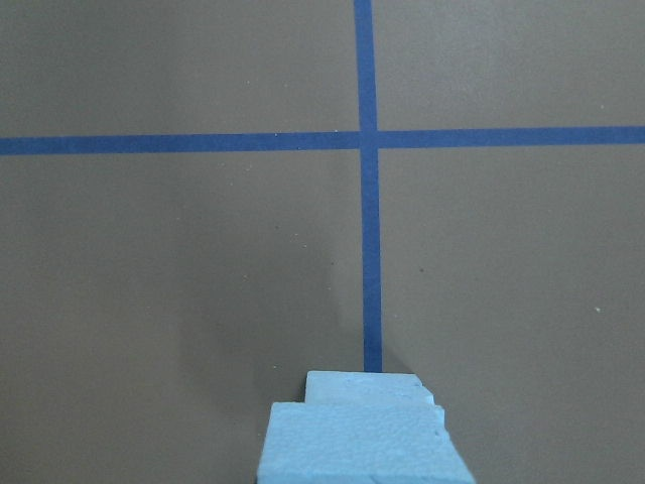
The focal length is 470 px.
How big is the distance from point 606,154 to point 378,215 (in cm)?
13.1

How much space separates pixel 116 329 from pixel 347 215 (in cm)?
14.2

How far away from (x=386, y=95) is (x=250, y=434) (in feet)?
0.660

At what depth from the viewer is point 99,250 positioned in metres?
0.260

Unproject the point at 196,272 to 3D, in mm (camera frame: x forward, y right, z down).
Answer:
(259, -70, 16)

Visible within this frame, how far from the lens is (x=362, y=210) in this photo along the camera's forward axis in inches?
10.19

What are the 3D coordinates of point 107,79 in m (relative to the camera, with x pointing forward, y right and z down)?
(0.264, -0.121, -0.093)

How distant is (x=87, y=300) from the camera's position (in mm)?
259

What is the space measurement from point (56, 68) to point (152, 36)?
5.7 centimetres

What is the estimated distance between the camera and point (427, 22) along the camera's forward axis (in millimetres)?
263

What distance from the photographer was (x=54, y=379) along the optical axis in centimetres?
25.7

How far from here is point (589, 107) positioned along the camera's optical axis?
0.851ft

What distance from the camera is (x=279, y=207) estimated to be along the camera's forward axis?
10.22 inches

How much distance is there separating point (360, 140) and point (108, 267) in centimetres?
15.7

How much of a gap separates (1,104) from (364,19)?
8.31 inches

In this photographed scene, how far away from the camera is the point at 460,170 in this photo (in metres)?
0.259

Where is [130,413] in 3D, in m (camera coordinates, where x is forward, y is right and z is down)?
(0.256, -0.105, 0.093)

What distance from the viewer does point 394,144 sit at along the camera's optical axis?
0.260m
